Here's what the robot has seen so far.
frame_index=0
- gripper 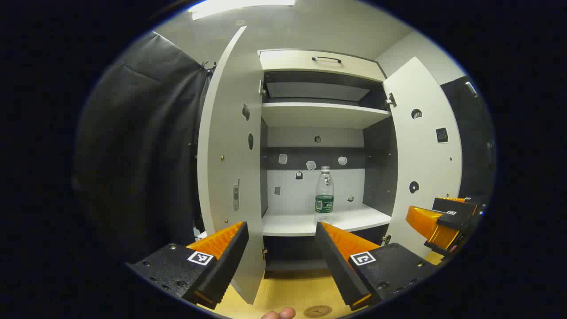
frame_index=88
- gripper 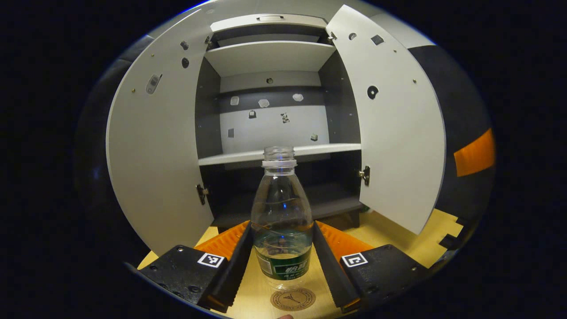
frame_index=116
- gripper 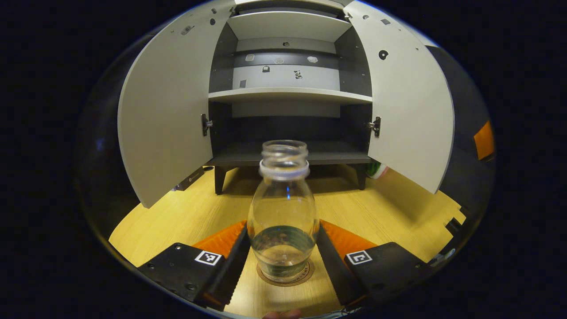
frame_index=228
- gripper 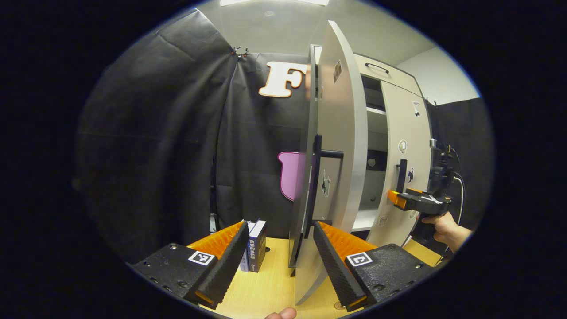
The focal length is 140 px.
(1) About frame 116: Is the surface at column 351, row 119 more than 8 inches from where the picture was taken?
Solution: yes
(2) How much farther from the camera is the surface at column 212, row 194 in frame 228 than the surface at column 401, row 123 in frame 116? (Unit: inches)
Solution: 16.6 inches
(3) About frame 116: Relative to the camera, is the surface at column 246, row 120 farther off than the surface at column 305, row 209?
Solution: yes
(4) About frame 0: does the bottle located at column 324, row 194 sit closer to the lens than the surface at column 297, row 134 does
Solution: yes
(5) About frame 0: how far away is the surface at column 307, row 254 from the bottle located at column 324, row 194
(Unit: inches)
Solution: 12.7 inches
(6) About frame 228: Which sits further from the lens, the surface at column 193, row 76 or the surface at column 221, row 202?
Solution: the surface at column 221, row 202
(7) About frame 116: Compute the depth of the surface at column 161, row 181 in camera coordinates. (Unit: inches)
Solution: 6.1 inches
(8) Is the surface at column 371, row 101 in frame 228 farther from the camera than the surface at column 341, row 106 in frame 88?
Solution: yes
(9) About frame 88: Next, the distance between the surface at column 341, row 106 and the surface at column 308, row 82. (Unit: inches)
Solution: 9.8 inches
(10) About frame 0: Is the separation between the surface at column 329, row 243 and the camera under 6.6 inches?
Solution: yes
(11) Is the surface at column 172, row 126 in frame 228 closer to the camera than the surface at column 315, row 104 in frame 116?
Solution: yes
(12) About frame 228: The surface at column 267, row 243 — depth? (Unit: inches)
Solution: 27.0 inches
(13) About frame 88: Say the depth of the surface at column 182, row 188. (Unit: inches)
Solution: 9.0 inches
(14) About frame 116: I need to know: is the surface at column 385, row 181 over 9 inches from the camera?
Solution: yes
